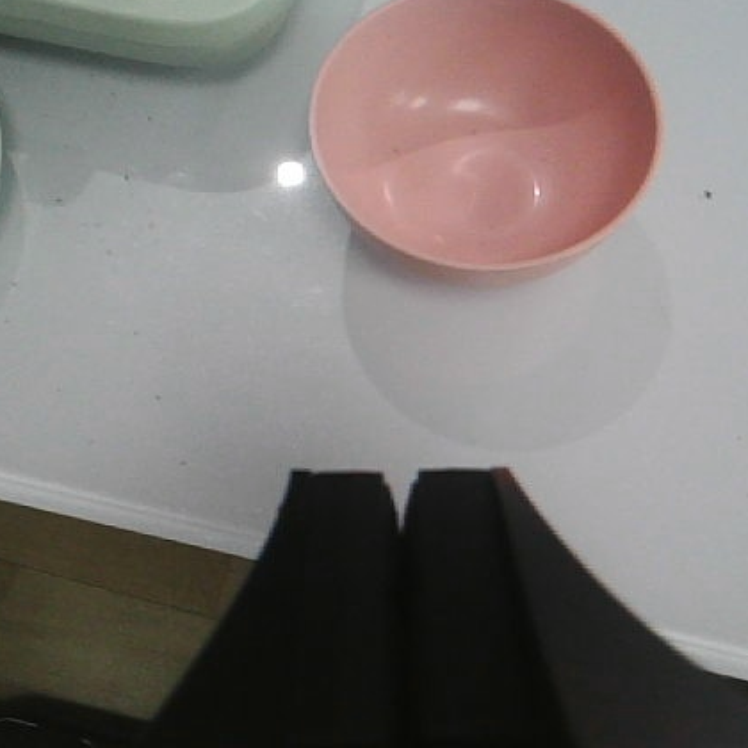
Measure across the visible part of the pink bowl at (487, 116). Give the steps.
Physical size ≈ 13.4 cm
Opposite edges: (310, 126), (658, 126)
Apparent size = 658 − 310 = 348 px
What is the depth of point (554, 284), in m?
0.372
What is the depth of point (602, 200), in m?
0.359
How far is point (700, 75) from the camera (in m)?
0.419
